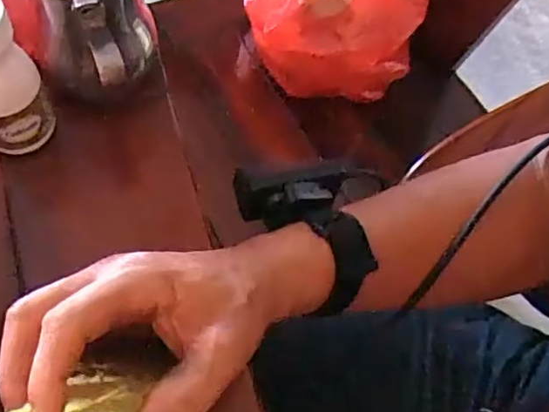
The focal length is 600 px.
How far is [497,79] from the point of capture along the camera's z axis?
1305 millimetres

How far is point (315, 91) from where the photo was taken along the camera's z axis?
30.75 inches

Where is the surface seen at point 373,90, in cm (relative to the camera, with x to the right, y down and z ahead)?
(12.3, -14.8, 78.8)

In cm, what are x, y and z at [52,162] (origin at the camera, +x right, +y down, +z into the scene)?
(-17.1, -3.3, 44.6)

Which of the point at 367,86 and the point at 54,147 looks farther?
the point at 367,86

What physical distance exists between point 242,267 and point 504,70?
3.740 ft

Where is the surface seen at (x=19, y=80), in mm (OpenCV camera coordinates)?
(-161, -79, 366)

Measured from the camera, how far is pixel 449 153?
51.1 cm

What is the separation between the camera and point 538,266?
40.9cm

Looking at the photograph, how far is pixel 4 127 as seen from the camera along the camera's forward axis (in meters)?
0.38

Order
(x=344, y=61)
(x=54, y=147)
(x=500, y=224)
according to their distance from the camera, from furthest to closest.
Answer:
1. (x=344, y=61)
2. (x=54, y=147)
3. (x=500, y=224)

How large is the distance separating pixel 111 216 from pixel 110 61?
163 mm

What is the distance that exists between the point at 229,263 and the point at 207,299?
0.04 metres

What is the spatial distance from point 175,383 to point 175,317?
0.03 meters

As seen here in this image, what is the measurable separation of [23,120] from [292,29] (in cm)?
38.8

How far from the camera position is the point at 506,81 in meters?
1.30

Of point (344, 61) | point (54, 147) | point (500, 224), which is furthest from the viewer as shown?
point (344, 61)

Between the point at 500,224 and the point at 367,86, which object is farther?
the point at 367,86

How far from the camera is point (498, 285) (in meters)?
0.41

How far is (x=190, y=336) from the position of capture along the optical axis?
27.9cm

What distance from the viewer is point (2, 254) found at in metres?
0.42

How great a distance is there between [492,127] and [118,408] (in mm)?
378
